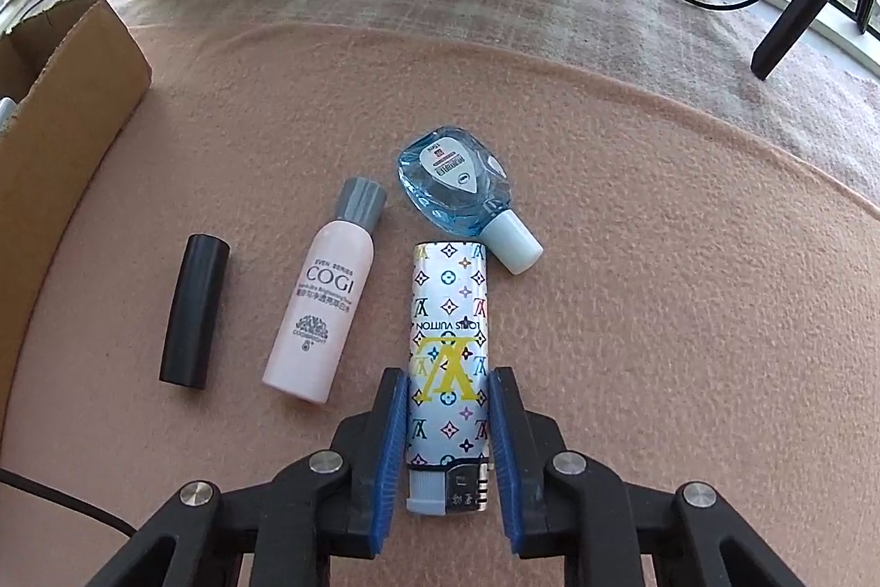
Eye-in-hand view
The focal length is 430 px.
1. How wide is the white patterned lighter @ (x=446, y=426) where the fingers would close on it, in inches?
Close to 0.8 inches.
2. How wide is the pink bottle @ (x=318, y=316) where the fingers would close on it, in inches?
Close to 0.7 inches.
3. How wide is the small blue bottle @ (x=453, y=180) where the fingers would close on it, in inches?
Close to 1.1 inches.
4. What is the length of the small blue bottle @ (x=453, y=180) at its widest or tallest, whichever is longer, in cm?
Somewhere around 5.5 centimeters.
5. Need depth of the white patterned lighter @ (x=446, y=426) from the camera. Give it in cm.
Depth: 11.1 centimeters.
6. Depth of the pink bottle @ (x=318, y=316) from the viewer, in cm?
It's roughly 11.6 centimeters from the lens.
